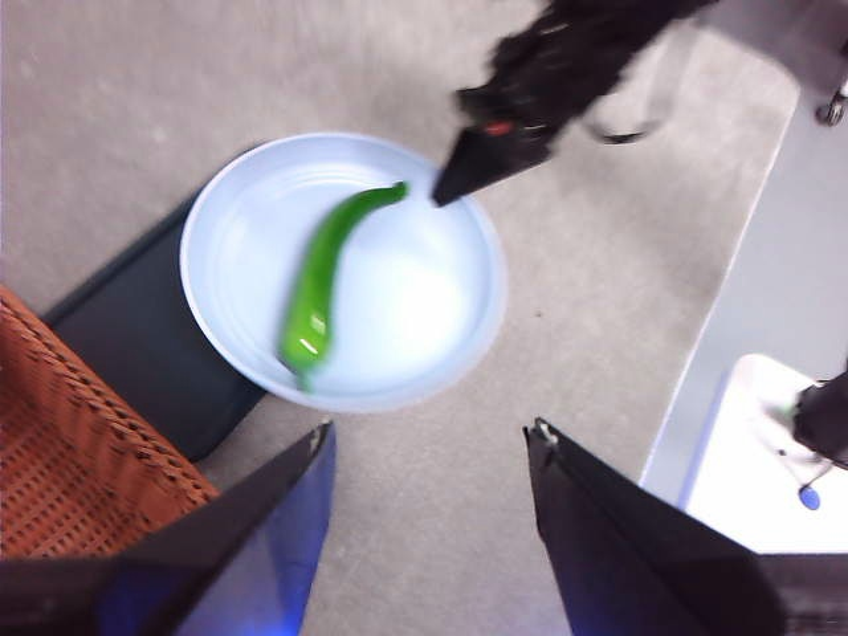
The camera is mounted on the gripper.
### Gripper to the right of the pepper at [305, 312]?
yes

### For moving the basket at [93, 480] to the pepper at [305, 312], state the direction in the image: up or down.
up

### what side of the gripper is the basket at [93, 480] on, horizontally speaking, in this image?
left

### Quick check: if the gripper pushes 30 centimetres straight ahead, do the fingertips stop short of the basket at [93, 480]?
no

